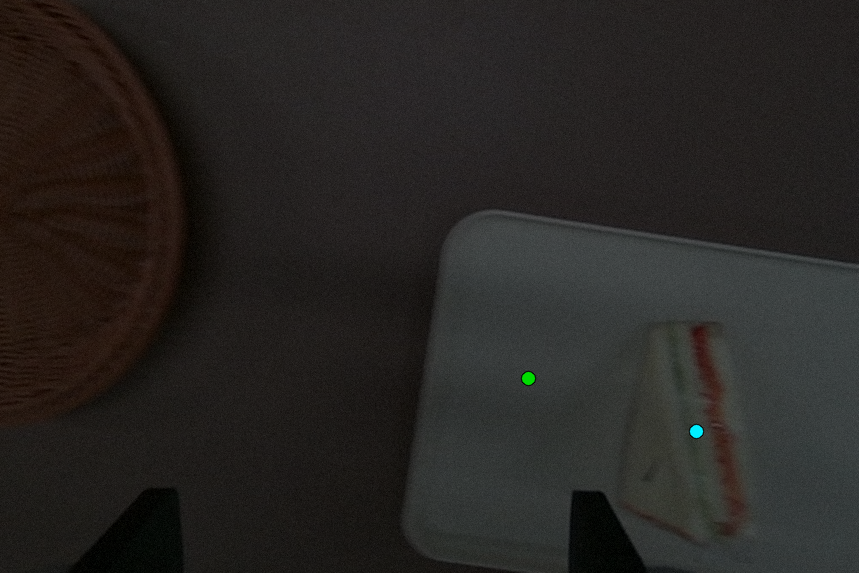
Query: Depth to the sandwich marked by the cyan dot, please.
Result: Looks like 0.413 metres.
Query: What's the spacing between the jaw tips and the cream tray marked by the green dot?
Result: 0.320 metres from the fingertips.
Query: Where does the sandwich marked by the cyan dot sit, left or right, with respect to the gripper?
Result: Should be right.
